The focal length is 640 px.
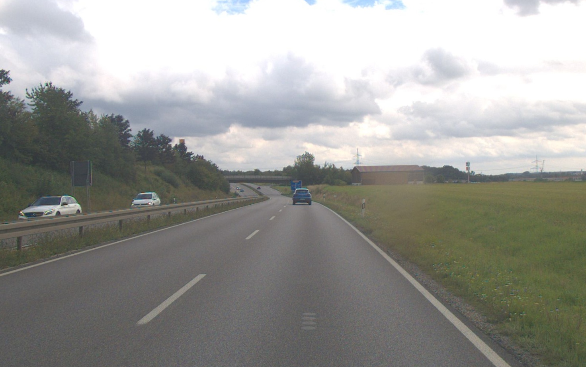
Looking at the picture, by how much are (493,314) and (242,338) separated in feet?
10.4

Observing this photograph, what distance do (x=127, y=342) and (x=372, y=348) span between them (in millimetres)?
2428

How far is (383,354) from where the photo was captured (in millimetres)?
5906

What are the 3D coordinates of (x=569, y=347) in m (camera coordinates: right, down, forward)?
(2.58, 1.46, 5.87)

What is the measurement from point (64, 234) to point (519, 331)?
1428 centimetres

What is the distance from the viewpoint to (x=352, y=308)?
26.9 feet

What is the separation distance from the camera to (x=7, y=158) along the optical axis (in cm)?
5854

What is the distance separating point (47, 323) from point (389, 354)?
4.10 meters

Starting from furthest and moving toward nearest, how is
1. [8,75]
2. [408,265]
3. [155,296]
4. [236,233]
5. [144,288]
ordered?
1. [8,75]
2. [236,233]
3. [408,265]
4. [144,288]
5. [155,296]

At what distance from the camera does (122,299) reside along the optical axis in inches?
352

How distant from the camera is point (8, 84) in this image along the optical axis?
56044 millimetres

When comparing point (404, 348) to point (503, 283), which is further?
point (503, 283)

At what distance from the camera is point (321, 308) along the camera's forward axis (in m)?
8.16

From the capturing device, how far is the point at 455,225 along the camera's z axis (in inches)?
947

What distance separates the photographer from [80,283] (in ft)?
34.7

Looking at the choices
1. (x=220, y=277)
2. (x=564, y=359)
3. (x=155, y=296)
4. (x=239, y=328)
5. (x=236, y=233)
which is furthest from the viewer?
(x=236, y=233)

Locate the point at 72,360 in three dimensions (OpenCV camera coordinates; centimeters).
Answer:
(-196, 150, 585)

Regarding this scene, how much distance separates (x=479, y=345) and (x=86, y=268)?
8.62 meters

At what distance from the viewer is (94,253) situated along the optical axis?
50.5 ft

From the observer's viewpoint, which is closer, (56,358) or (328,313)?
(56,358)

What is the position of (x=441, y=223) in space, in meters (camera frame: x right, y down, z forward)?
(6.26, 1.59, 26.73)

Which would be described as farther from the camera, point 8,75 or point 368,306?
point 8,75

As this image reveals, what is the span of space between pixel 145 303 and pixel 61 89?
7312 cm
